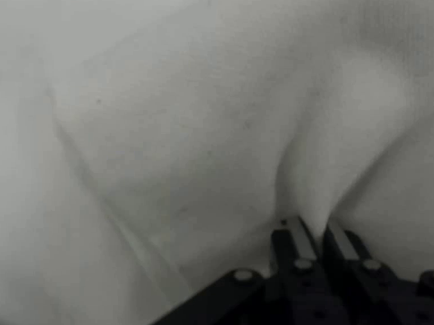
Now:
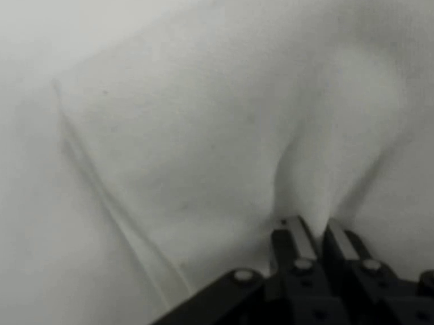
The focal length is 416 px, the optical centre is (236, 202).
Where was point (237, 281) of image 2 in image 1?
on the gripper
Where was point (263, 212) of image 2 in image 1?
moved
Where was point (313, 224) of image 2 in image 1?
moved
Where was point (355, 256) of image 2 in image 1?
on the gripper
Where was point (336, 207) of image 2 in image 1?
moved
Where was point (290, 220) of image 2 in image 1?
moved
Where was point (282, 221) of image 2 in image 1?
moved
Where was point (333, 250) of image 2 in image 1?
on the gripper
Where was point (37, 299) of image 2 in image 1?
out of view
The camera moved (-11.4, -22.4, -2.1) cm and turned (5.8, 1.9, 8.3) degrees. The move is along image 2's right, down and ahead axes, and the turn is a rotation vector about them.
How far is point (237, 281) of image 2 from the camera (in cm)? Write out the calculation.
Match in image 1: it moves with the camera, so can't triangulate
Estimated depth ≈ 12.0 cm
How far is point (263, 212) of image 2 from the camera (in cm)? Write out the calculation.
Match in image 1: it moved, so can't triangulate
Estimated depth ≈ 16.9 cm
